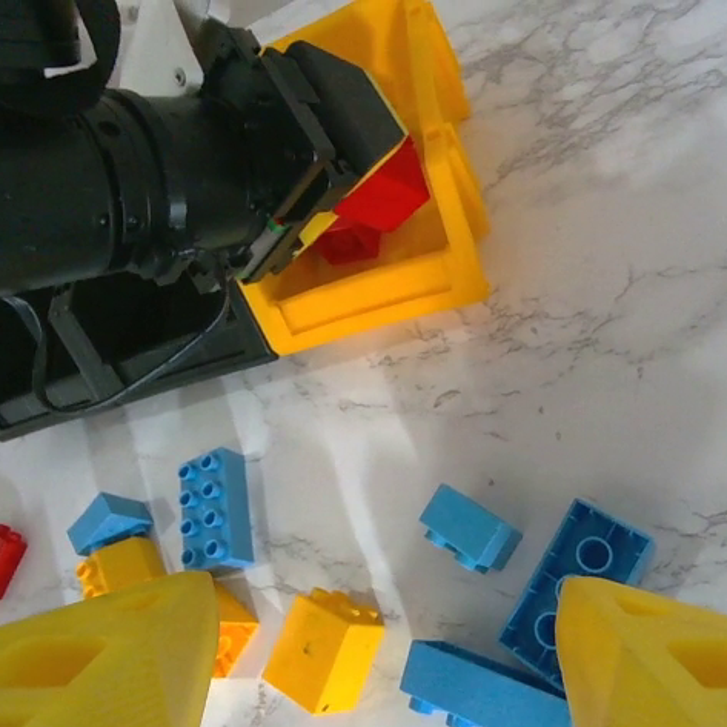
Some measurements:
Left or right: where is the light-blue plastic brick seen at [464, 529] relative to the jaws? right
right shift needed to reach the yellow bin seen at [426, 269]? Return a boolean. true
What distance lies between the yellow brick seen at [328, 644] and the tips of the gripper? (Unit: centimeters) 17.6 centimeters
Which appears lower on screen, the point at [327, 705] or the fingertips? the point at [327, 705]
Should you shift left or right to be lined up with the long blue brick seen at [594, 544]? right
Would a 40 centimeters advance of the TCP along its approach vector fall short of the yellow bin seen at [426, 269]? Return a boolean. false
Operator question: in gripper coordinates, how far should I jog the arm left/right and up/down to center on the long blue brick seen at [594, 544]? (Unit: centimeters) 7.8 centimeters right, 8.3 centimeters down
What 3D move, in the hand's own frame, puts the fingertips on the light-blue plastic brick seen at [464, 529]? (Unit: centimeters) 3.1 centimeters right, 8.7 centimeters down, 12.6 centimeters forward
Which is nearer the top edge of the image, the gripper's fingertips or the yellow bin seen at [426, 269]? the yellow bin seen at [426, 269]
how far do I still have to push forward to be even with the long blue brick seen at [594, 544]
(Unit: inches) 4.5 inches
